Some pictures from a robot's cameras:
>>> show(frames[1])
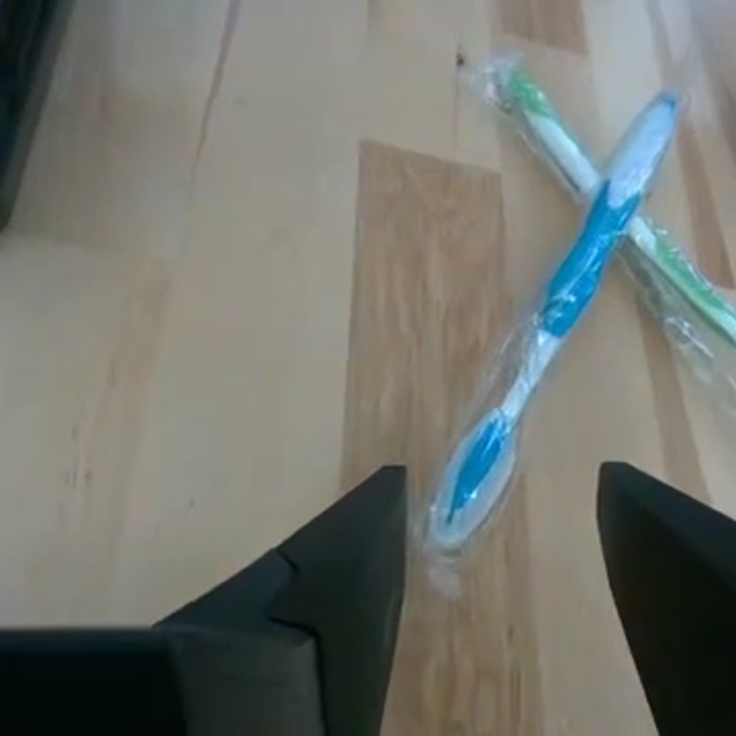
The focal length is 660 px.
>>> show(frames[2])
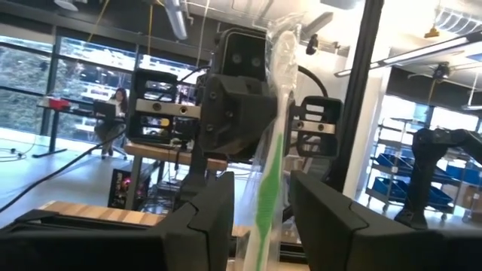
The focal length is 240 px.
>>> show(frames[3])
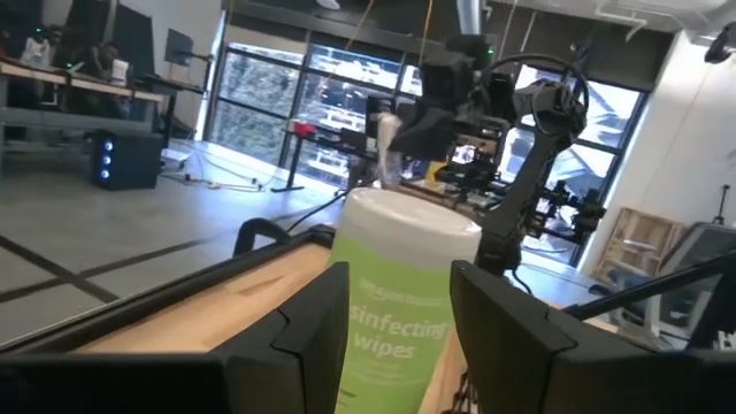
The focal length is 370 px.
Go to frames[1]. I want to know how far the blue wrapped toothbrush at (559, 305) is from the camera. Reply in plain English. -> The camera is 18.4 cm from the blue wrapped toothbrush at (559, 305).
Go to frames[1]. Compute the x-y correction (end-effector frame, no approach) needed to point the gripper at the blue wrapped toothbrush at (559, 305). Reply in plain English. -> 2.0 cm to the right and 1.0 cm up, then it's aligned.
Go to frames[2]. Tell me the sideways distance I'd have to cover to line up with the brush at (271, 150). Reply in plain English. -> It's 0.5 cm to the right.
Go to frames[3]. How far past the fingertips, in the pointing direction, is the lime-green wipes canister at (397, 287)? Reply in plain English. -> 11.9 cm along the approach axis.
